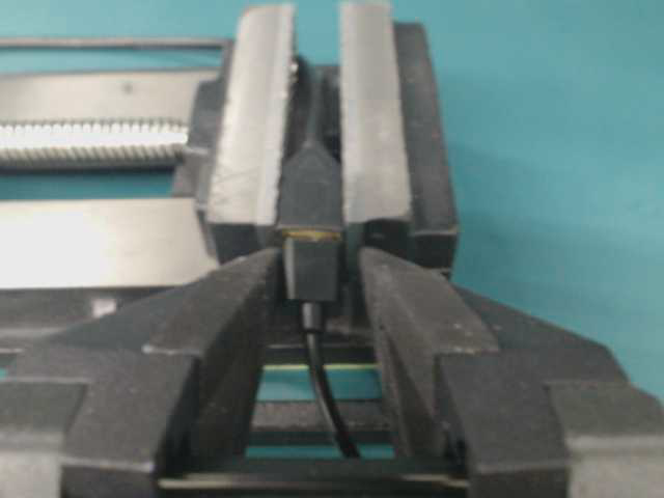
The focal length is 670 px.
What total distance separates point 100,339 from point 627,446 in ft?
0.211

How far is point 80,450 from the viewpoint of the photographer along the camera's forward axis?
0.068 meters

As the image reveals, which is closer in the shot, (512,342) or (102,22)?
(512,342)

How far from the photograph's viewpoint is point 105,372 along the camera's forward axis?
8.1 centimetres

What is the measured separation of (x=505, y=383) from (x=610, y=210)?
21.0 centimetres

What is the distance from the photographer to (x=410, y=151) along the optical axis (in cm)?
21.0

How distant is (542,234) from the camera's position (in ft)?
0.848

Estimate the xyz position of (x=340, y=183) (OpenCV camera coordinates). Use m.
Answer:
(0.004, -0.021, 0.192)

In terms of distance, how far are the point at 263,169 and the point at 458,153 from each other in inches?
5.09

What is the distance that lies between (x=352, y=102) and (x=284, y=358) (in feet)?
0.281

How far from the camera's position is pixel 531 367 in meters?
0.083

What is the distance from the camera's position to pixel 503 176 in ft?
0.930

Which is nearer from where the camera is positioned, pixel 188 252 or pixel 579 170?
pixel 188 252

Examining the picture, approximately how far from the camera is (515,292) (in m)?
0.239

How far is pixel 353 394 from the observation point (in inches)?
8.32

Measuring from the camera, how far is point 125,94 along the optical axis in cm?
27.5

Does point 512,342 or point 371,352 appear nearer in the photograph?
point 512,342

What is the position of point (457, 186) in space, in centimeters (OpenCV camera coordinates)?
(5.4, -3.0, 28.1)

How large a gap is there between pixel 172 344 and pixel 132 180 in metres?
0.207

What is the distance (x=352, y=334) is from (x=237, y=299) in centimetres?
11.0

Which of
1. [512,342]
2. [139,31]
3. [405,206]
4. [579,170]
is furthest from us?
[139,31]

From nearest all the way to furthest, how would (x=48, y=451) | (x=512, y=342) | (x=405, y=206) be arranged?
(x=48, y=451) → (x=512, y=342) → (x=405, y=206)

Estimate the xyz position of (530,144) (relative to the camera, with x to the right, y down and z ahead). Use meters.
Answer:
(0.090, -0.050, 0.298)
